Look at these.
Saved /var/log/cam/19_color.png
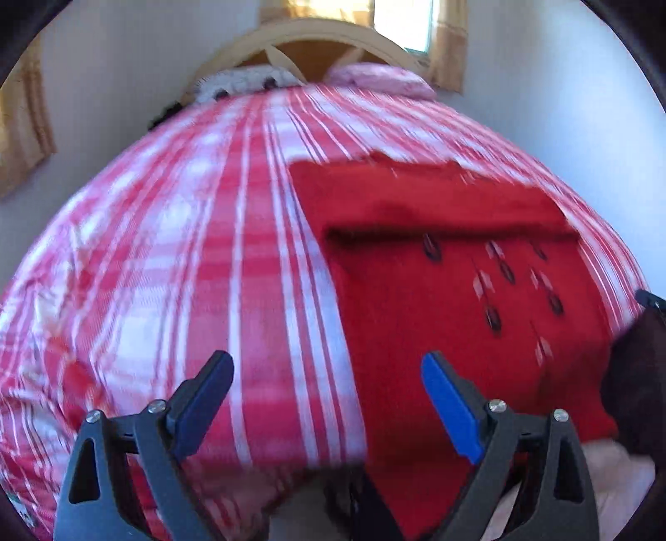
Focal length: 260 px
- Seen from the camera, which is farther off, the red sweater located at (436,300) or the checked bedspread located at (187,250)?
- Farther: the checked bedspread
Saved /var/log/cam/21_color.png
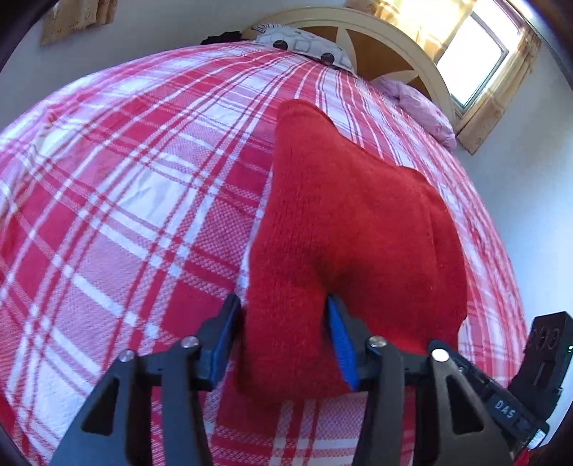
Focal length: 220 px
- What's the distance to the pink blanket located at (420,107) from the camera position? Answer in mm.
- The camera is 956 mm from the pink blanket located at (420,107).
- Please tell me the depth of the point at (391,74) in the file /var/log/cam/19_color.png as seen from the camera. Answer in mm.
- It's roughly 1082 mm from the lens.
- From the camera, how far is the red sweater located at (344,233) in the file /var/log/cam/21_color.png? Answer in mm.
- It's about 118 mm away.
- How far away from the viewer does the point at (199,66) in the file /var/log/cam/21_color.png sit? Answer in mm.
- 326 mm, roughly.
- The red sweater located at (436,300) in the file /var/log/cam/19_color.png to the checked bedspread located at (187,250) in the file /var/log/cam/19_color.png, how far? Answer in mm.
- About 226 mm.
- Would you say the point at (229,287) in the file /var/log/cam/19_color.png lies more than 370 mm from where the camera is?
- No.
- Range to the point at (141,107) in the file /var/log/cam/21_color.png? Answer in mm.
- Looks like 191 mm.
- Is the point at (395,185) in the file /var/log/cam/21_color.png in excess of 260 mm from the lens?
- No.
